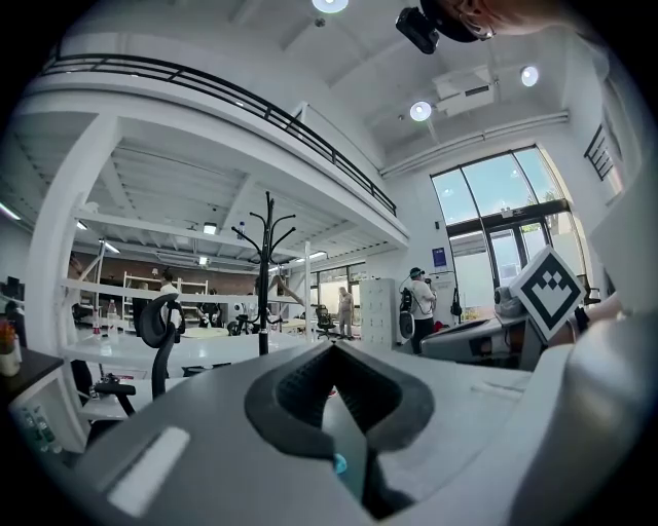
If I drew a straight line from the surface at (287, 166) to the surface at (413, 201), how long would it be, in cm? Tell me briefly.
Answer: 369 centimetres
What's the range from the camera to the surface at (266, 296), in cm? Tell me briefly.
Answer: About 78 centimetres.
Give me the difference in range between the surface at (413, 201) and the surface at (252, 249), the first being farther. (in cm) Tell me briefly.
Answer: 262 centimetres, approximately.
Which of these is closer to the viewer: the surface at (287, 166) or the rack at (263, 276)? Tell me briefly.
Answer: Going with the rack at (263, 276).
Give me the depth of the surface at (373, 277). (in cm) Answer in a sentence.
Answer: It's roughly 435 centimetres from the lens.
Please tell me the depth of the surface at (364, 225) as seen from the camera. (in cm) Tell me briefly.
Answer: About 258 centimetres.
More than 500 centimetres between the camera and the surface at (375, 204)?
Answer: nope
